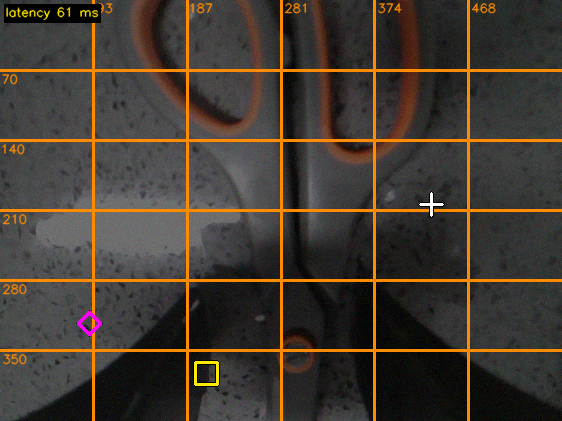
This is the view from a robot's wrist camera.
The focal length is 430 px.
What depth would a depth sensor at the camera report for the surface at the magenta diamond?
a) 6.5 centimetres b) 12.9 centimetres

b

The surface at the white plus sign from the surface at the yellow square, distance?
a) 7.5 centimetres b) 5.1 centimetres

a

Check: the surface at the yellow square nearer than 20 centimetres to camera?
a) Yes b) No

a

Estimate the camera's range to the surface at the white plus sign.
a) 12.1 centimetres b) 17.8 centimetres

a

